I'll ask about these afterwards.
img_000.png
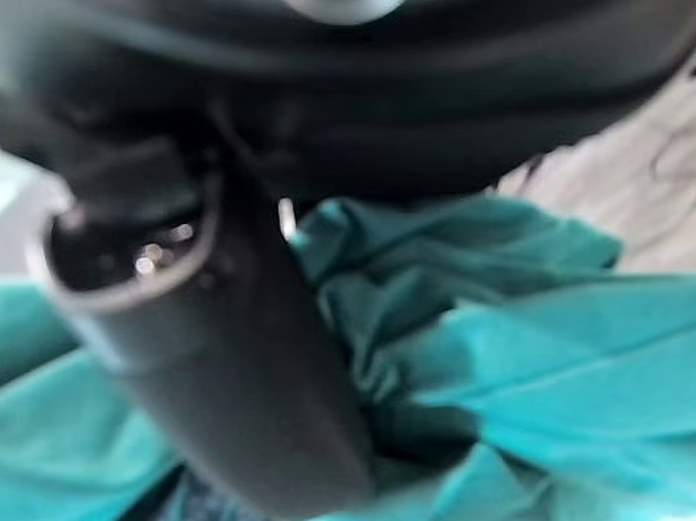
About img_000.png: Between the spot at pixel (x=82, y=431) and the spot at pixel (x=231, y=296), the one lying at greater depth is the spot at pixel (x=82, y=431).
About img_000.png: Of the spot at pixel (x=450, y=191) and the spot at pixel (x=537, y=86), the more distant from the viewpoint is the spot at pixel (x=450, y=191).
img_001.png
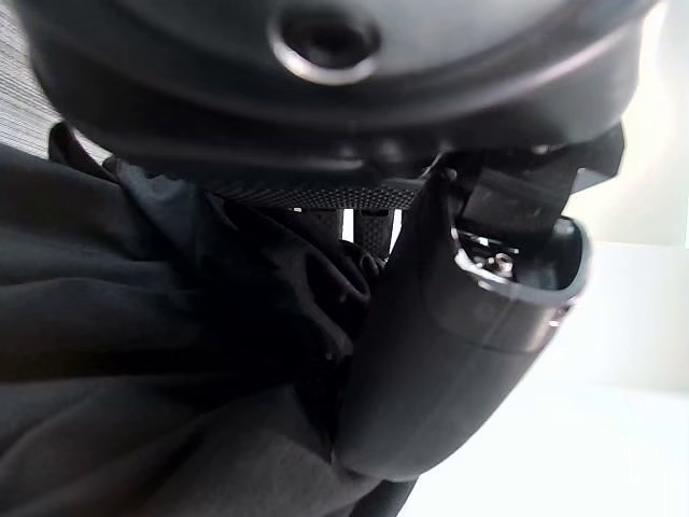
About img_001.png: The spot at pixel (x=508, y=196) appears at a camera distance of 6.3 centimeters.
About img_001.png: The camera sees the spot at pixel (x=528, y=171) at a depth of 6.1 centimeters.
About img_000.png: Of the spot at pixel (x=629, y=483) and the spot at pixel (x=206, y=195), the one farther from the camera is the spot at pixel (x=629, y=483).
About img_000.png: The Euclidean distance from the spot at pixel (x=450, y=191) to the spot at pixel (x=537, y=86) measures 3.1 centimeters.
